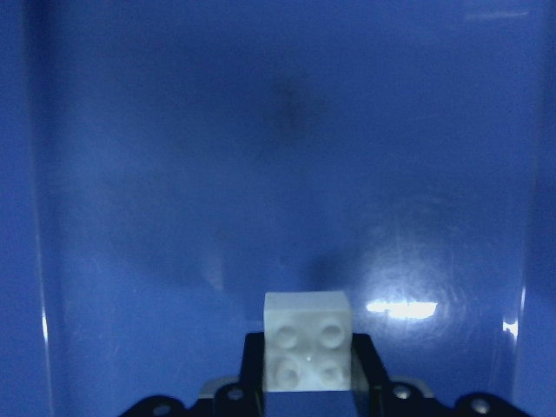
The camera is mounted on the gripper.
**Question:** Camera-to-spot at pixel (523,391) range, in inches? Leave out the unit.
**Answer:** 7.7

**Question:** Are the camera and the spot at pixel (349,371) less than 2 inches apart? True or false?
**Answer:** false

**Question:** What is the distance between the camera and the spot at pixel (146,149), in inches? Leave out the unit.
**Answer:** 7.0

**Question:** Along the viewing direction, how far away is the spot at pixel (292,278), in inches? Leave out the unit.
**Answer:** 7.3

